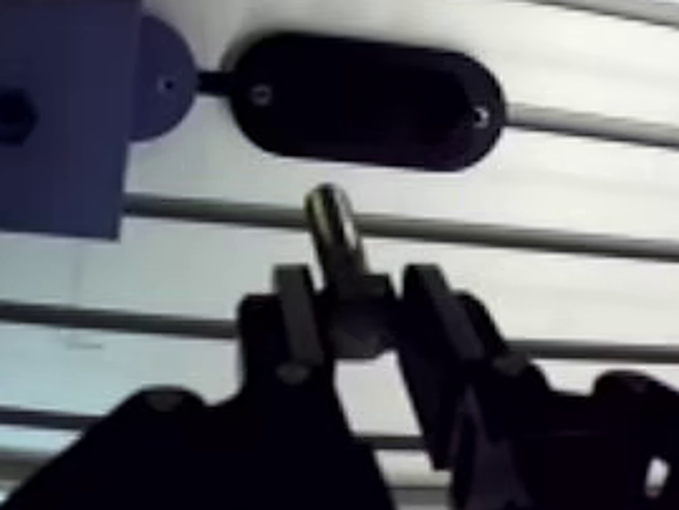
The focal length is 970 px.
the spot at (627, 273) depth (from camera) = 0.411 m
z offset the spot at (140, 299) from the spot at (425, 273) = 0.203 m
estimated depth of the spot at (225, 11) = 0.339 m
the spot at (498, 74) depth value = 0.366 m
